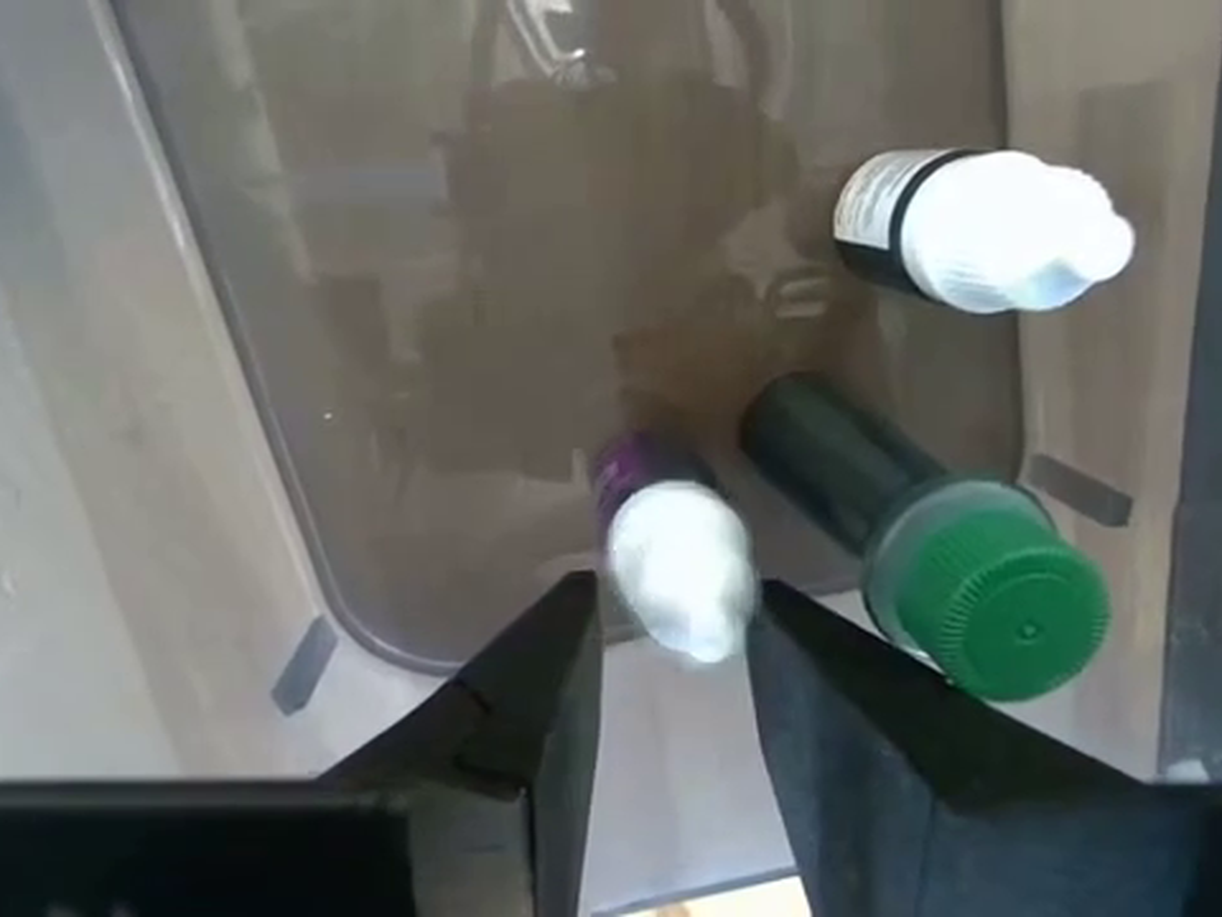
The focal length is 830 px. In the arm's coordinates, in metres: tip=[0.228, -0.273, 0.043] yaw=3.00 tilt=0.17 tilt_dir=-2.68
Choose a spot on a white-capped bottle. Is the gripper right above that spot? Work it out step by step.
White-capped bottle: pixel (675, 554)
Where the gripper would land: (676, 609)
Offset right in the image ~ -0.001 m
Offset up in the image ~ 0.010 m
Image right, in the arm's axes = (cos(yaw), sin(yaw)) = (cos(3.00), sin(3.00)) = (-0.990, 0.141)
Image up, in the arm's axes = (-sin(yaw), cos(yaw)) = (-0.141, -0.990)
Move = offset right * image right + offset up * image up = -0.001 * (-0.990, 0.141) + 0.010 * (-0.141, -0.990) = (0.000, -0.010) m
Goal = tip + move = (0.228, -0.273) + (0.000, -0.010) = (0.228, -0.283) m
Distance to move = sqrt(0.000**2 + (-0.010)**2) = 0.010 m
Lined up (within 0.02 m)? 0.010 < 0.02, so yes
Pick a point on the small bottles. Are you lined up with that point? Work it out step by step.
Small bottles: pixel (976, 227)
Where the gripper would land: (676, 609)
Offset right in the image ~ 0.028 m
Offset up in the image ~ 0.047 m
Image right, in the arm's axes = (cos(yaw), sin(yaw)) = (cos(3.00), sin(3.00)) = (-0.990, 0.141)
Image up, in the arm's axes = (-sin(yaw), cos(yaw)) = (-0.141, -0.990)
Move = offset right * image right + offset up * image up = 0.028 * (-0.990, 0.141) + 0.047 * (-0.141, -0.990) = (-0.034, -0.043) m
Goal = tip + move = (0.228, -0.273) + (-0.034, -0.043) = (0.194, -0.316) m
Distance to move = sqrt((-0.034)**2 + (-0.043)**2) = 0.055 m
Lined up (within 0.02 m)? 0.055 >= 0.02, so no
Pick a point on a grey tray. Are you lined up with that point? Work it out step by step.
Grey tray: pixel (416, 383)
Where the gripper would land: (676, 609)
Offset right in the image ~ -0.035 m
Offset up in the image ~ 0.025 m
Image right, in the arm's axes = (cos(yaw), sin(yaw)) = (cos(3.00), sin(3.00)) = (-0.990, 0.141)
Image up, in the arm's axes = (-sin(yaw), cos(yaw)) = (-0.141, -0.990)
Move = offset right * image right + offset up * image up = -0.035 * (-0.990, 0.141) + 0.025 * (-0.141, -0.990) = (0.031, -0.030) m
Goal = tip + move = (0.228, -0.273) + (0.031, -0.030) = (0.259, -0.303) m
Distance to move = sqrt(0.031**2 + (-0.030)**2) = 0.043 m
Lined up (within 0.02 m)? 0.043 >= 0.02, so no
